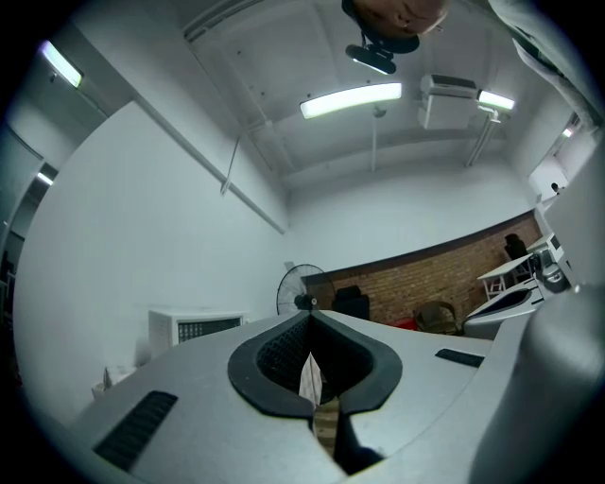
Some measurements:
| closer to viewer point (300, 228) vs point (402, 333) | point (402, 333) |
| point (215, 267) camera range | 92 centimetres |
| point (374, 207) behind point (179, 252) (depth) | 145 centimetres |
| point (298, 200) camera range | 264 centimetres |
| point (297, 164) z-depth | 239 centimetres |
